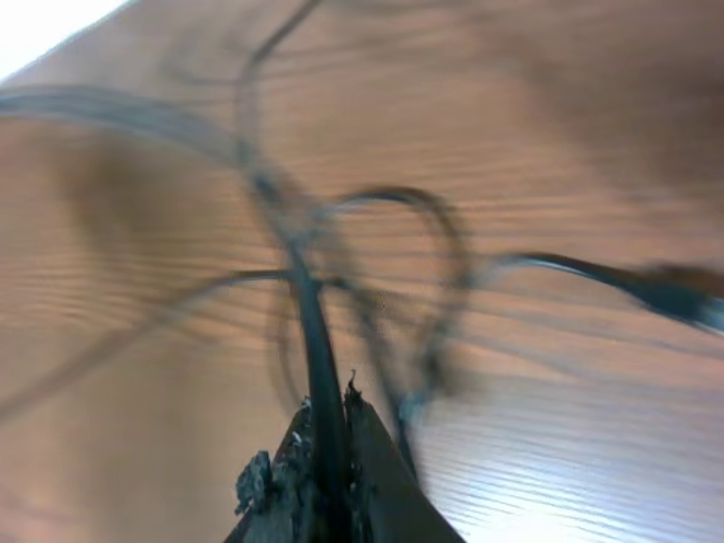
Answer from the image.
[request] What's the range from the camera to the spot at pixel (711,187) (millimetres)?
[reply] 220 millimetres.
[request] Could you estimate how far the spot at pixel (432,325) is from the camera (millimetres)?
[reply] 277 millimetres.
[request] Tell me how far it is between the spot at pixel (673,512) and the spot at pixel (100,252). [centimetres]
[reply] 47.5 centimetres.
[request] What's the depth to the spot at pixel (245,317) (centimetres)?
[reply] 35.2 centimetres.
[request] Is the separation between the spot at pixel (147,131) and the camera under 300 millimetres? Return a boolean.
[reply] False
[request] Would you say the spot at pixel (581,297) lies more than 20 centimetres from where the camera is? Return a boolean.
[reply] True
